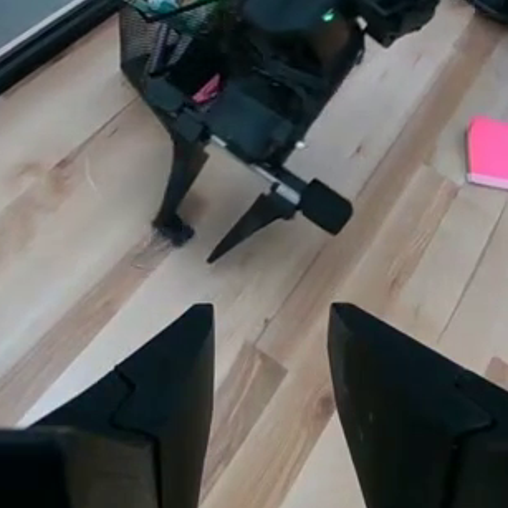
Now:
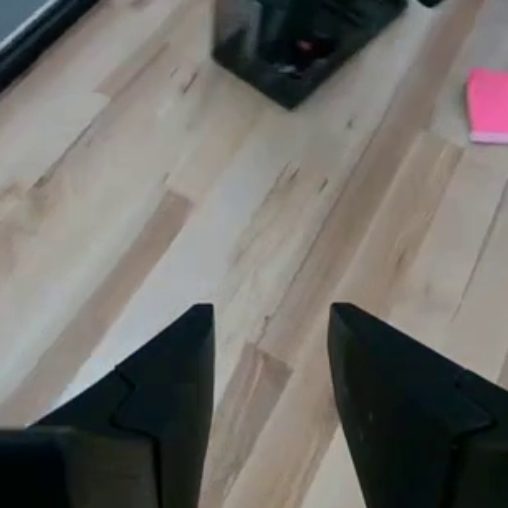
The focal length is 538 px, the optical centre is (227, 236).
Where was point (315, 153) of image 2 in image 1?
[324, 172]
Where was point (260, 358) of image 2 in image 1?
[257, 356]
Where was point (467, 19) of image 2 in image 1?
[473, 69]
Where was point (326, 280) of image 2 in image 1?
[324, 292]
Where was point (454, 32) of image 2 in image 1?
[459, 80]
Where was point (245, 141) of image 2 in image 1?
hidden
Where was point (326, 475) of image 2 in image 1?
[310, 472]
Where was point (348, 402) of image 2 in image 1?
on the gripper
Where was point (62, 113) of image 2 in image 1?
[89, 101]
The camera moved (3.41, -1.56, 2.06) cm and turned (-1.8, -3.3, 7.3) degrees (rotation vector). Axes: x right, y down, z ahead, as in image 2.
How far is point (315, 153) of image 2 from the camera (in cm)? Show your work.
Match in image 1: (324, 172)
Lens distortion: small
With the camera's turn undone = (324, 172) rotated by (1.8, 3.3, -7.3) degrees = (347, 140)
Shift in x = 347 - 315 = 32 px
Pixels from centre = 347 - 227 = 120 px
Depth = (focal length * move right - pixels from centre * move ahead) / shift = (538 * 3.41 - 120 * 2.06) / 32 = (1834.58 - 247.2) / 32 = 1587.38 / 32 = 49.6 cm
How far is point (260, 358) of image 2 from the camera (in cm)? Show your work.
Match in image 1: (257, 356)
Lens distortion: small
With the camera's turn undone = (257, 356) rotated by (1.8, 3.3, -7.3) degrees = (302, 332)
Shift in x = 302 - 260 = 42 px
Pixels from centre = 302 - 227 = 75 px
Depth = (focal length * move right - pixels from centre * move ahead) / shift = (538 * 3.41 - 75 * 2.06) / 42 = (1834.58 - 154.5) / 42 = 1680.08 / 42 = 40.0 cm
